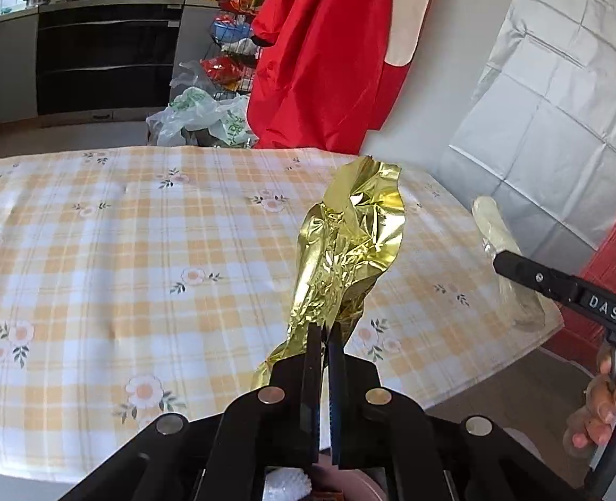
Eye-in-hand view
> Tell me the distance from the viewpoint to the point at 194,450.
Looking through the camera, the point at 194,450 is about 0.065 metres away.
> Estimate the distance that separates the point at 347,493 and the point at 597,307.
The point at 347,493 and the point at 597,307 are 0.414 metres apart.
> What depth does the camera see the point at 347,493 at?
In this image, the depth of the point at 347,493 is roughly 0.371 metres.
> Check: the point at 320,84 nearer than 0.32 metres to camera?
no
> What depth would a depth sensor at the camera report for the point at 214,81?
From the lens, the point at 214,81 is about 1.291 metres away.
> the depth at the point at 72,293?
The z-distance from the camera to the point at 72,293 is 0.316 metres.
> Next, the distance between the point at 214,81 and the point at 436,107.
The segment joining the point at 214,81 and the point at 436,107 has a length of 0.996 metres.
